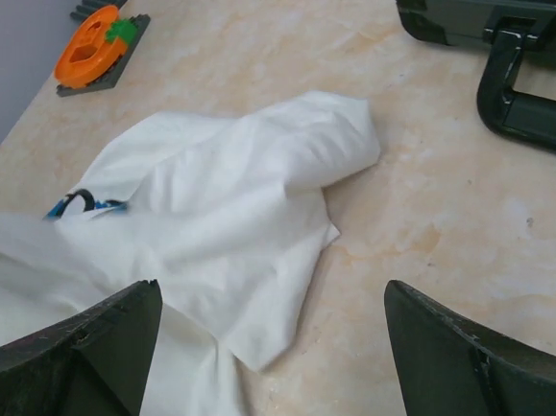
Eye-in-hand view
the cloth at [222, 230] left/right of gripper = left
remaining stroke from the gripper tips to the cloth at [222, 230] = 9.1 centimeters
